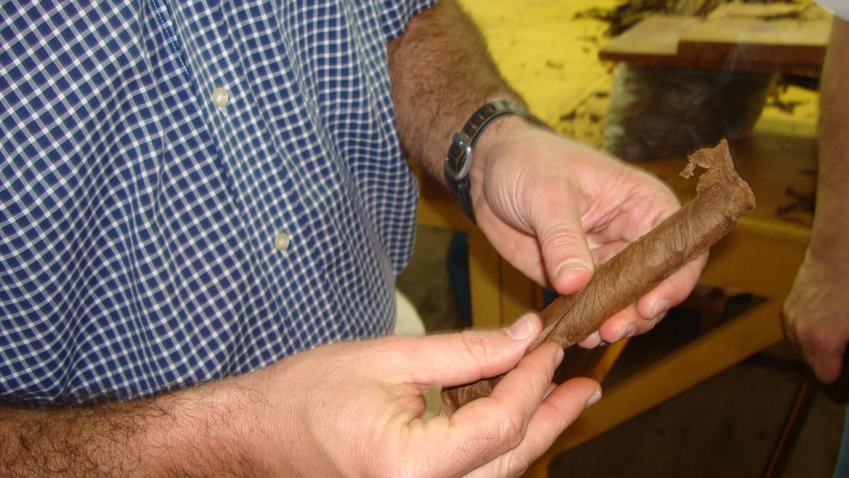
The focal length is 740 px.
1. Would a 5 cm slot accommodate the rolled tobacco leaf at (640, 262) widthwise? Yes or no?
yes
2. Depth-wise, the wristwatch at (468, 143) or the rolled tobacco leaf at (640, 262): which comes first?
In this photo, of the wristwatch at (468, 143) and the rolled tobacco leaf at (640, 262), the one closer to the camera is the rolled tobacco leaf.
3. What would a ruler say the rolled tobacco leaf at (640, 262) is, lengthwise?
The object referred to as the rolled tobacco leaf at (640, 262) is roughly 19.2 cm long.
